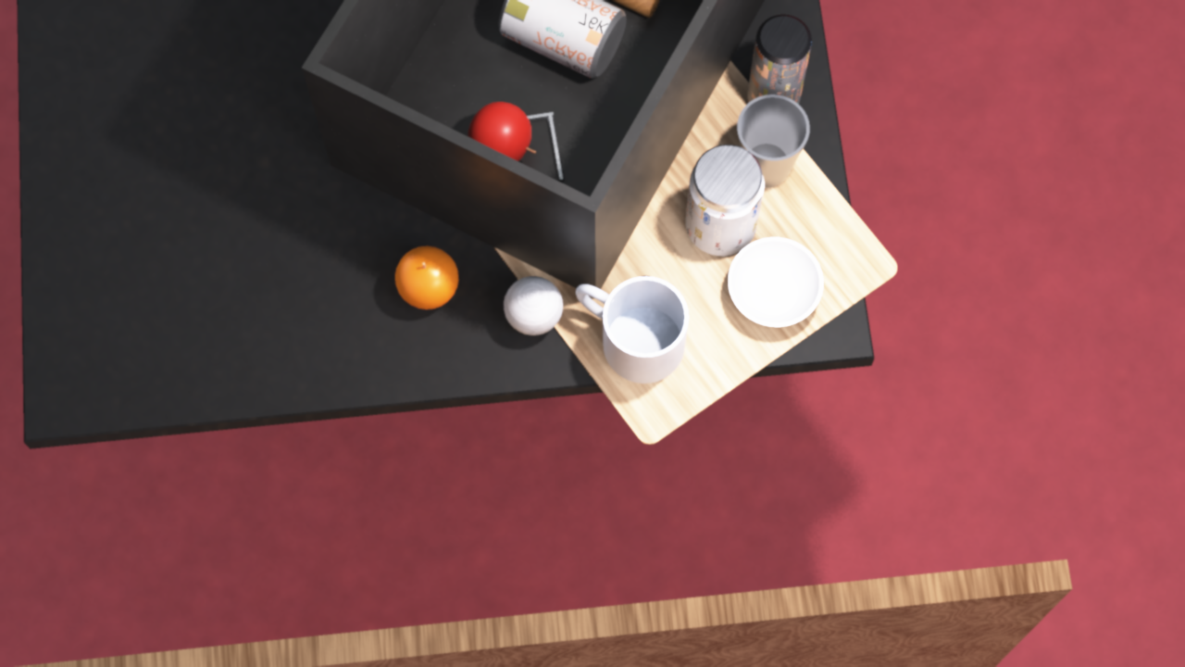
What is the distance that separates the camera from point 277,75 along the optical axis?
7.086ft

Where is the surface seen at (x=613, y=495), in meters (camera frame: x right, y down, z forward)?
(0.027, 0.207, 2.726)

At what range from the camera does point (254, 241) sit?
210.1 cm

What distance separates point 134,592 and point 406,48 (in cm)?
91.2

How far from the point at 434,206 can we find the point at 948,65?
109.2cm

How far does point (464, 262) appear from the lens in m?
2.09

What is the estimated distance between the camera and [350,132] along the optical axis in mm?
2007

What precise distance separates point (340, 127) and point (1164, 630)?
129.1 centimetres

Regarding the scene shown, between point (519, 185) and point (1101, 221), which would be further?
point (1101, 221)

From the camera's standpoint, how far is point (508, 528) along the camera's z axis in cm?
271.3

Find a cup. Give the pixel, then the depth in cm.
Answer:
[773, 134], 210.9 cm

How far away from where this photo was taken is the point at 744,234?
2.05 m

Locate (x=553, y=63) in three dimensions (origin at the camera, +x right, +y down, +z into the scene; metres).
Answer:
(-0.040, -0.274, 2.156)

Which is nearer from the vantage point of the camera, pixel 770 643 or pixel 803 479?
pixel 770 643

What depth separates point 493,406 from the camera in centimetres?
276.6

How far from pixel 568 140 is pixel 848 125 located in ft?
2.81

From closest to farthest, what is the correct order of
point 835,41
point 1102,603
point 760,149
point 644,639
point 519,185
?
point 644,639 < point 519,185 < point 760,149 < point 1102,603 < point 835,41

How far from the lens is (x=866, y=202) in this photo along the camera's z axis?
9.373ft

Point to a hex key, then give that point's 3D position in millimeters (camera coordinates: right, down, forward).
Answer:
(553, 139), at (-39, -194, 2123)
